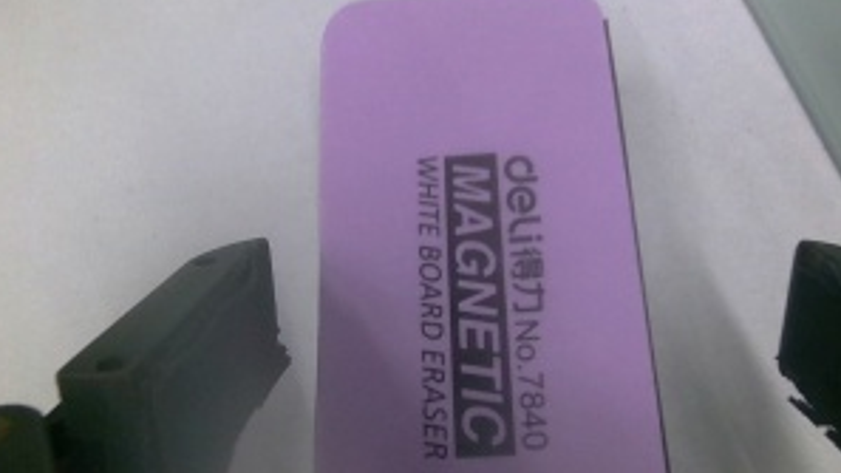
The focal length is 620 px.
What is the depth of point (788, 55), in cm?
13.1
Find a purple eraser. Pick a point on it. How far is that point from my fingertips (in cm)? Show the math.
Where the fingertips would meet: pixel (520, 264), depth ≈ 11.2 cm
Purple eraser: pixel (491, 468), depth ≈ 8.6 cm
Forward = object depth − fingertip depth = 8.6 − 11.2 = -2.6 cm
Right of the fingertips ≈ -0.6 cm
Down from the fingertips ≈ 2.7 cm
Total distance = √(forward² + right² + down²) = √((-2.6)² + (-0.6)² + 2.7²) = 3.8 cm
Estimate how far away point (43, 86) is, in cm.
14.2
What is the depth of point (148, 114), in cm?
13.8
